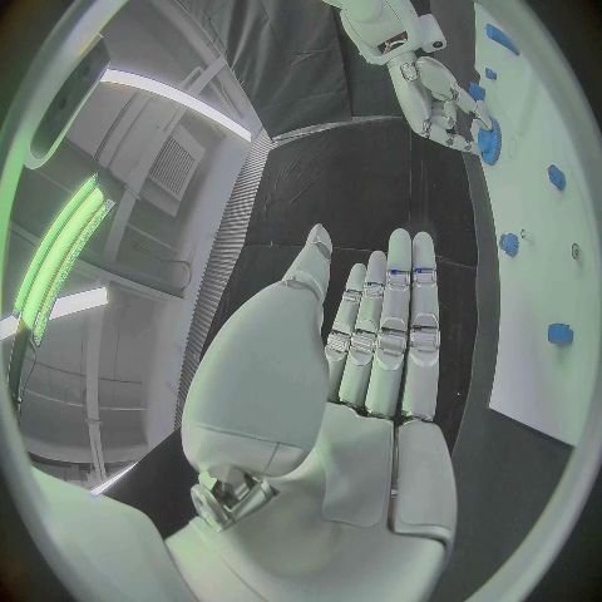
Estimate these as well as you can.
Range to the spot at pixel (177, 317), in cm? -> 148 centimeters or so.
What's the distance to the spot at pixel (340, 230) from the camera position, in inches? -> Around 31 inches.
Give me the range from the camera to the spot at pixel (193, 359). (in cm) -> 121 centimeters.
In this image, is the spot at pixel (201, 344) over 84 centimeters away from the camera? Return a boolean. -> True
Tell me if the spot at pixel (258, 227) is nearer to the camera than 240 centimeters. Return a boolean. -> True
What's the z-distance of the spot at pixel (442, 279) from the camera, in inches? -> I'd say 21 inches.
